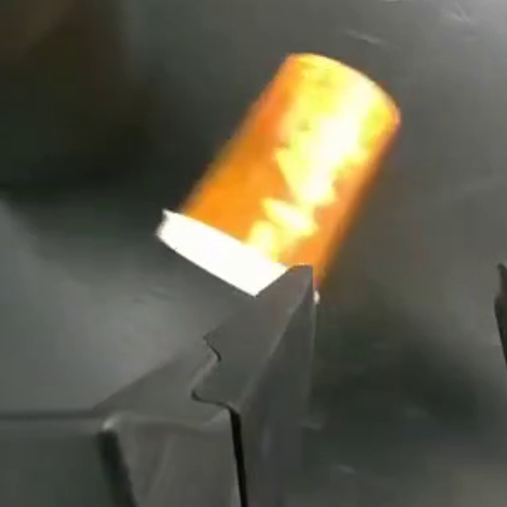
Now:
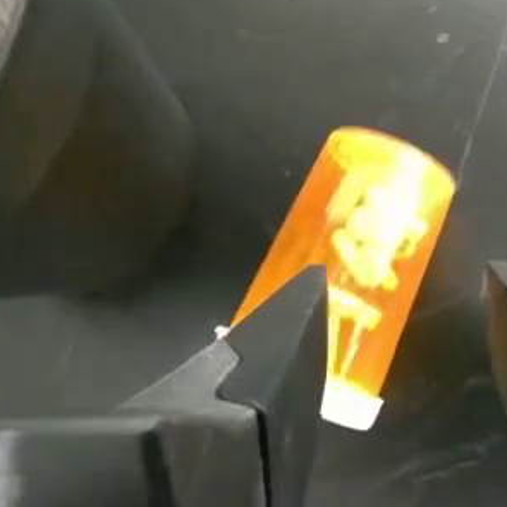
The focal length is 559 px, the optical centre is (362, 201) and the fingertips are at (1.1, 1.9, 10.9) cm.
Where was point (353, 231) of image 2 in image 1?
[297, 153]
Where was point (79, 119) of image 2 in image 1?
[70, 9]
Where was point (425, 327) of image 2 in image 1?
[346, 263]
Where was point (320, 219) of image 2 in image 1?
[268, 139]
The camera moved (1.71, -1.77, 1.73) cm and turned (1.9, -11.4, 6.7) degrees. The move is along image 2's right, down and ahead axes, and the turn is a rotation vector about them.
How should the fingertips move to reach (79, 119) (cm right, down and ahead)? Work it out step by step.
Same point in image 1: (70, 9)
Lens distortion: small
With the camera's turn undone = (70, 9) rotated by (-1.9, 11.4, -6.7) degrees = (185, 70)
Parallax in x = 185 - 79 = 106 px
Pixels from centre = 185 - 362 = -177 px
Depth = (focal length * move right - pixels from centre * move ahead) / parallax = (559 * 1.71 - (-177) * 1.73) / 106 = (955.89 - (-306.21)) / 106 = 1262.1 / 106 = 11.9 cm
Right of the camera = (x - centre x) * depth / focal length = (79 - 362) * 11.9 / 559 = -6.0 cm
Down from the camera = (y - centre y) * depth / focal length = (119 - 201) * 11.9 / 559 = -1.7 cm
From the fingertips = (right, down, depth) - fingertips = (-6.0, -1.7, 11.9) - (1.1, 1.9, 10.9) = (-7.1, -3.6, 1.0) cm
Between the fingers? no
